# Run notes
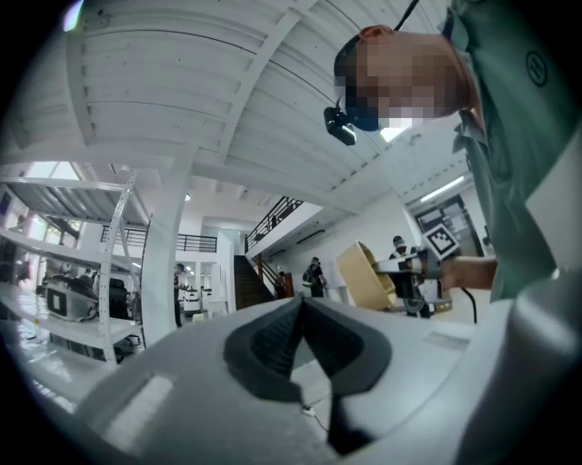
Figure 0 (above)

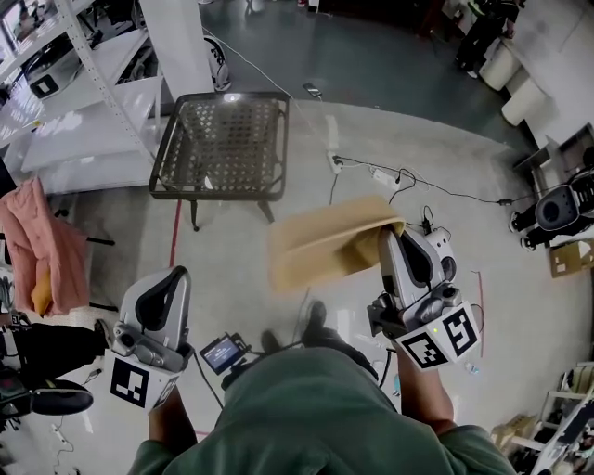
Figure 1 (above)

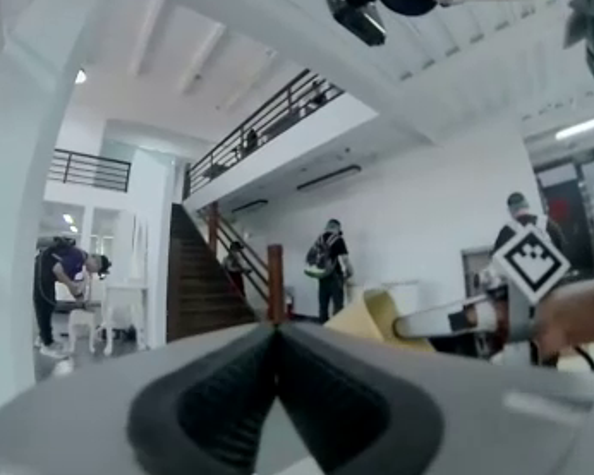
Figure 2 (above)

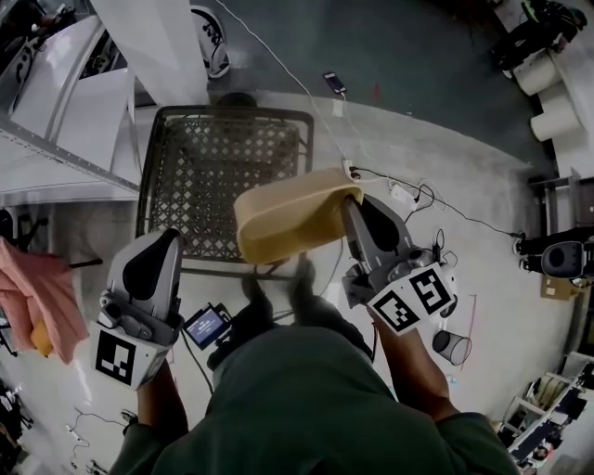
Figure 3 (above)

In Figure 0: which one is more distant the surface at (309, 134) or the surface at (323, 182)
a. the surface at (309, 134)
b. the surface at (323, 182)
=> b.
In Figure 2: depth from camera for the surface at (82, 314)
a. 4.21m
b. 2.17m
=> b.
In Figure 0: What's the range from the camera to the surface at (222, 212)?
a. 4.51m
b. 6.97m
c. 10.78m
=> b.
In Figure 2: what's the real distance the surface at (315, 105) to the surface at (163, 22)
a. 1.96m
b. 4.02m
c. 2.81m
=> b.
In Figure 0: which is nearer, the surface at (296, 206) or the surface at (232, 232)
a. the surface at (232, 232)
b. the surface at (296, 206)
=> b.
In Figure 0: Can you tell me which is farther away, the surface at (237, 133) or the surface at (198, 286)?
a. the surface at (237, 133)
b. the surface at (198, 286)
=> b.
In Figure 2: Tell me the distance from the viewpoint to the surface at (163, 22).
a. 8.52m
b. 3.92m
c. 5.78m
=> b.
